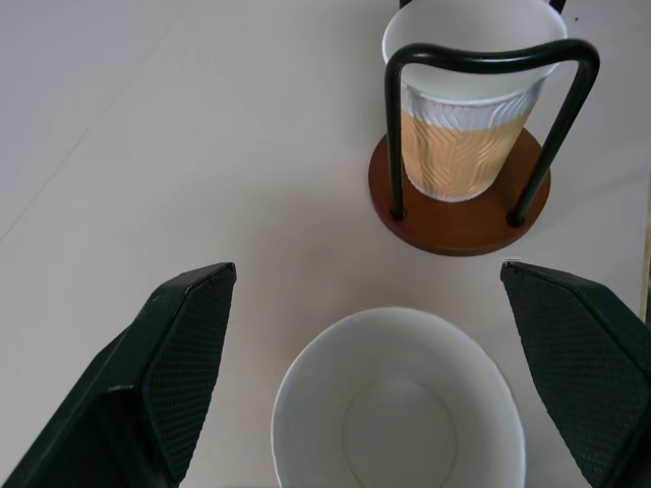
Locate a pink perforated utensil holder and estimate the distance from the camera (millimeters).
This photo doesn't show any pink perforated utensil holder.
Give a pixel on the holder, and its distance along the optical axis in millimeters.
[468, 121], 164 millimeters
